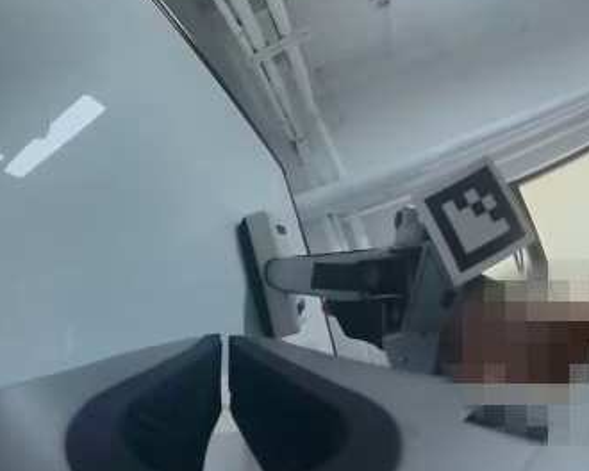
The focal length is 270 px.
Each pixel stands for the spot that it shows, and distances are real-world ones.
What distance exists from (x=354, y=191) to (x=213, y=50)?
141.0 centimetres

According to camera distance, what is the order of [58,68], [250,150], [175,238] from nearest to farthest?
[58,68] < [175,238] < [250,150]

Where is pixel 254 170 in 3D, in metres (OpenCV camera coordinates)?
(-0.055, -0.093, 0.373)

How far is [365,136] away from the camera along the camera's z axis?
2.29 metres

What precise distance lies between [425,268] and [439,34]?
3164 mm

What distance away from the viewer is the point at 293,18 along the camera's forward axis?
1665 millimetres

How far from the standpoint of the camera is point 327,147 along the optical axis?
6.613 ft

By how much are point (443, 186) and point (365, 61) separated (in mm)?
2842

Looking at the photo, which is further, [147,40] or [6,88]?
[147,40]

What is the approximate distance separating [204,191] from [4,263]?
0.15 m

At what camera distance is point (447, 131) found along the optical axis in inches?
85.15

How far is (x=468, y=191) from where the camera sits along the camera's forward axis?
0.17 meters

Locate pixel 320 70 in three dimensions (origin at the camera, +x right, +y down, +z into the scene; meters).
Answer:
(0.313, -1.576, 2.358)

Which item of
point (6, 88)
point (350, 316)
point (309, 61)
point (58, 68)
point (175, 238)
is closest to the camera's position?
point (6, 88)

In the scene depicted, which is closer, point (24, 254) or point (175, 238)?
point (24, 254)

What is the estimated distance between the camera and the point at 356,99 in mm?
2368

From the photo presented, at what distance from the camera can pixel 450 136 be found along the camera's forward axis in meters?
2.15

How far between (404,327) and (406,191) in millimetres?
2280

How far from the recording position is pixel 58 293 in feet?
0.22

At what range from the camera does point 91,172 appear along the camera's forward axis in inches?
3.53

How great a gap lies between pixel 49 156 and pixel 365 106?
2.65 metres

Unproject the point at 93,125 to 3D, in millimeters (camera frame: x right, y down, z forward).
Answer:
(-90, -50, 94)

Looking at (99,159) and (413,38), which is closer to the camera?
(99,159)
